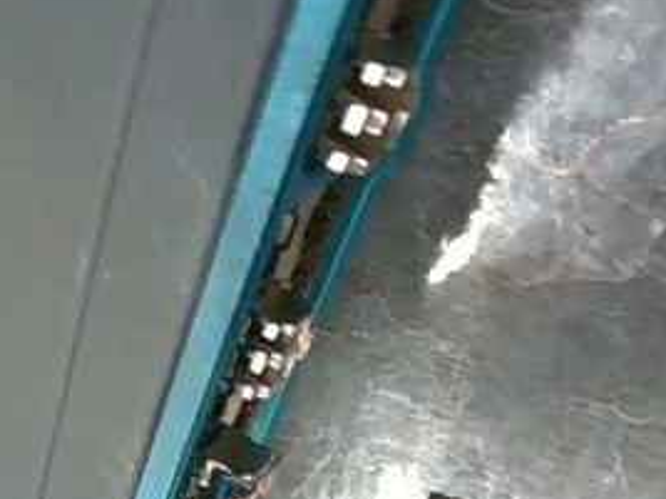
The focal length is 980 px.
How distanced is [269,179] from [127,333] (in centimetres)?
3.3

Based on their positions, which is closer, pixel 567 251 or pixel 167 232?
pixel 167 232

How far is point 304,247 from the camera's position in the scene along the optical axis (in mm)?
139

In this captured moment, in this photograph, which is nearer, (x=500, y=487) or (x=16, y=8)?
(x=16, y=8)

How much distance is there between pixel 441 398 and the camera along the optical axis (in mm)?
165

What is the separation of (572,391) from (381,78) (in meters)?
0.067

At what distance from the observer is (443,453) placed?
0.553ft

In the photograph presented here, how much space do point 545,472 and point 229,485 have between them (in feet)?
0.176

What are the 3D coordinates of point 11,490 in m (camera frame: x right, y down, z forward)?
(-0.052, 0.039, 0.153)

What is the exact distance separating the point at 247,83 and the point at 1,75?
36 millimetres

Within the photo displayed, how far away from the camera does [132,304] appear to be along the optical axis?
0.408ft

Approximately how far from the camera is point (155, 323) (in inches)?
4.88

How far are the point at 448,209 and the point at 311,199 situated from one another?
0.096 ft

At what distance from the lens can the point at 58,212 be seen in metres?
0.126

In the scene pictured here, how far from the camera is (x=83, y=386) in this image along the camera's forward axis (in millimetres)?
135

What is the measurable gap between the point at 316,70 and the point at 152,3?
0.020 meters

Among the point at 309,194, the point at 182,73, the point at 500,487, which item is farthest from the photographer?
the point at 500,487

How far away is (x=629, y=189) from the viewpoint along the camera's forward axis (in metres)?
0.137

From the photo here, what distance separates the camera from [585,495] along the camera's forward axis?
0.516ft

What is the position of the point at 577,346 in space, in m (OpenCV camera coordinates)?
(0.038, 0.015, 0.149)

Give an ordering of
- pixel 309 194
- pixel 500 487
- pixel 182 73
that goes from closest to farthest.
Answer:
pixel 182 73 < pixel 309 194 < pixel 500 487

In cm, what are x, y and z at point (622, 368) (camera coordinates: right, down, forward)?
(4.4, 1.8, 14.6)

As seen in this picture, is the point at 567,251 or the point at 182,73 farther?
the point at 567,251
